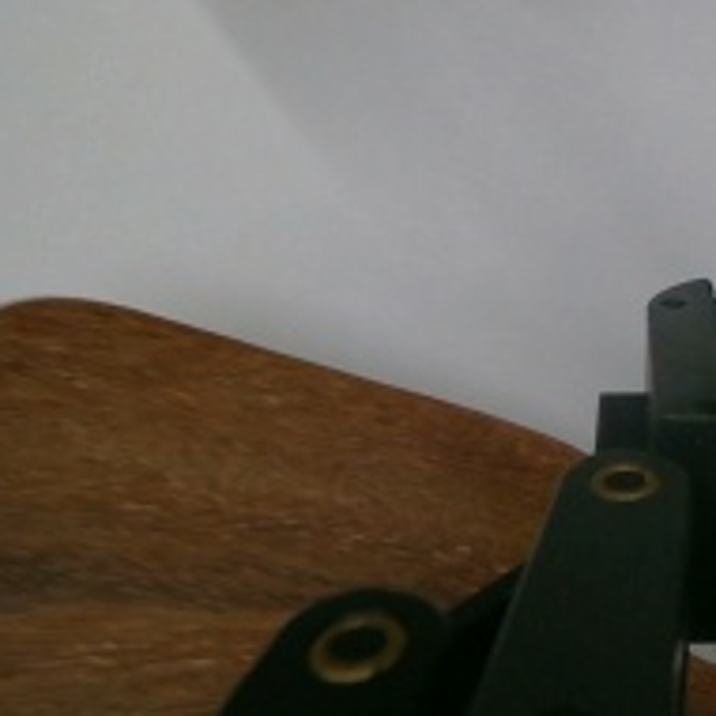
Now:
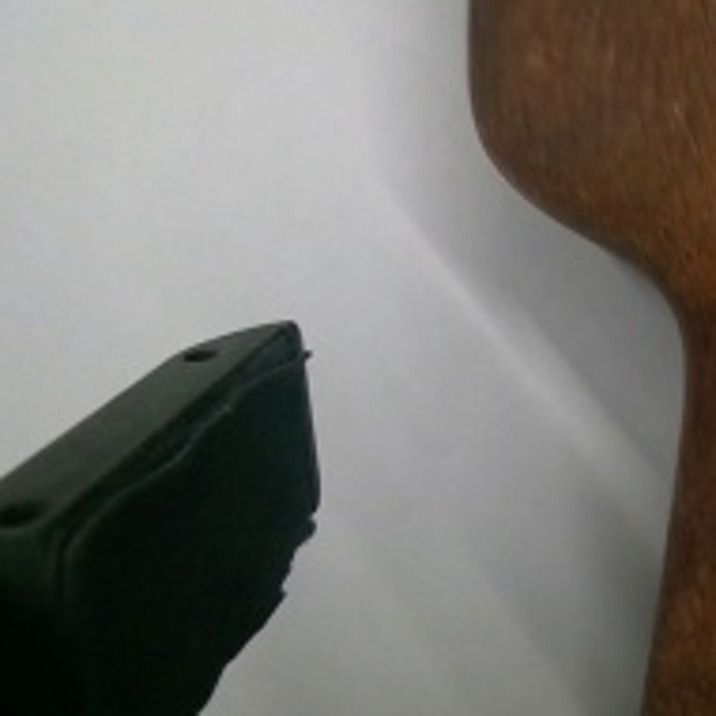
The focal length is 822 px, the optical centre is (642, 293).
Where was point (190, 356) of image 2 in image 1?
on the gripper
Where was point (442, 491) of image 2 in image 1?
out of view
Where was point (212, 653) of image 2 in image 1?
on the gripper
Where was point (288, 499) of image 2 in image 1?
on the gripper
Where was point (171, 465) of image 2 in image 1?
on the gripper
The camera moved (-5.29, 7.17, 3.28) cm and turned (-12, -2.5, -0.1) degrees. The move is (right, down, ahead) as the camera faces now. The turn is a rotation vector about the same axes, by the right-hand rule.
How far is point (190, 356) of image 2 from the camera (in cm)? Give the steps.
In image 1: it moves with the camera, so can't triangulate
Depth ≈ 8.0 cm
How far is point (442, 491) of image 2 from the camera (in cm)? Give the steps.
In image 1: out of view, so can't triangulate
Depth ≈ 13.0 cm
